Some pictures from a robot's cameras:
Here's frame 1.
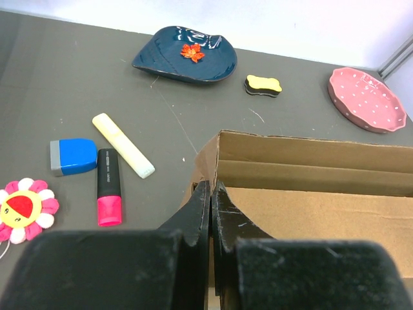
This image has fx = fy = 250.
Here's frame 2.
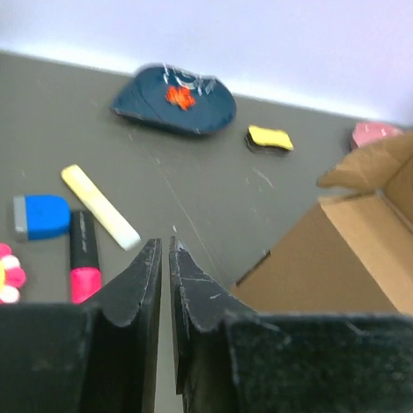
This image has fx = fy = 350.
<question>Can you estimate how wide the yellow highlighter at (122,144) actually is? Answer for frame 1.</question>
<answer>Roughly 2.3 cm</answer>
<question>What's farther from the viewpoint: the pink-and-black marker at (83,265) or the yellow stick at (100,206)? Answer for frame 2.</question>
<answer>The yellow stick</answer>
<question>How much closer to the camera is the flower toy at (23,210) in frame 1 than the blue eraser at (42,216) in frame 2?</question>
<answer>7.0 cm</answer>
